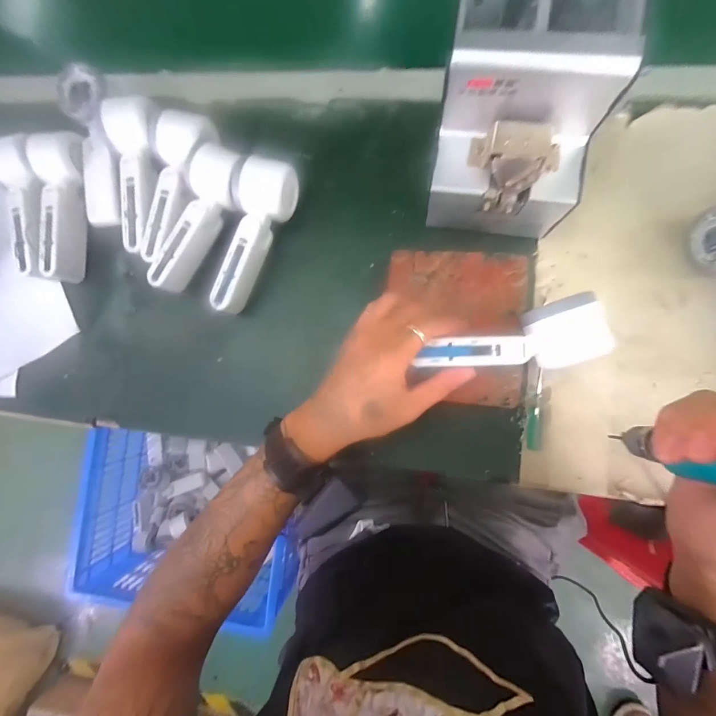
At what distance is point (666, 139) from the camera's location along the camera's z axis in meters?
0.35

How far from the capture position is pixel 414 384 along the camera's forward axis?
28.9cm

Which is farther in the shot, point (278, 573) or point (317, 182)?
point (278, 573)

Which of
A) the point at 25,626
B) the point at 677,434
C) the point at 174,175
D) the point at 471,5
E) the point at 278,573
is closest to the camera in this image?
the point at 677,434

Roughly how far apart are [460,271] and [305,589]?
45.5cm

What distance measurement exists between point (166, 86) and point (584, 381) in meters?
0.59

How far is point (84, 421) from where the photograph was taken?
396 mm

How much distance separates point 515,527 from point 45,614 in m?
1.34

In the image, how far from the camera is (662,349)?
0.33 meters

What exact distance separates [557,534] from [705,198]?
417mm

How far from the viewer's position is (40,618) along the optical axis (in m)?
1.00

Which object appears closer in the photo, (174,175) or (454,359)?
(454,359)

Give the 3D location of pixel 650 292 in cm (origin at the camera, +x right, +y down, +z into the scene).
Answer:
(29.3, -6.6, 34.6)

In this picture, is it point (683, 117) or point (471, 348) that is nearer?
point (471, 348)

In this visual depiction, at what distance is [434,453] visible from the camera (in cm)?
38.9

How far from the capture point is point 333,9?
0.50 metres

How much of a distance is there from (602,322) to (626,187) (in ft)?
0.61

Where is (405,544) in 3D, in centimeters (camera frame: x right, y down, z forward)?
(6.1, 24.3, 44.9)

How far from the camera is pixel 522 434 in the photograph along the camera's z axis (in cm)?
34.8

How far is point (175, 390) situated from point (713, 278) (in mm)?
566

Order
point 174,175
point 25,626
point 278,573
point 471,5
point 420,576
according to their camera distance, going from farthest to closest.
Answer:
point 25,626 > point 278,573 > point 420,576 > point 174,175 > point 471,5

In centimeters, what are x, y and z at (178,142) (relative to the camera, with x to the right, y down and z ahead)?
(-19.5, -23.4, 37.6)

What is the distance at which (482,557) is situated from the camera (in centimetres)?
43.7
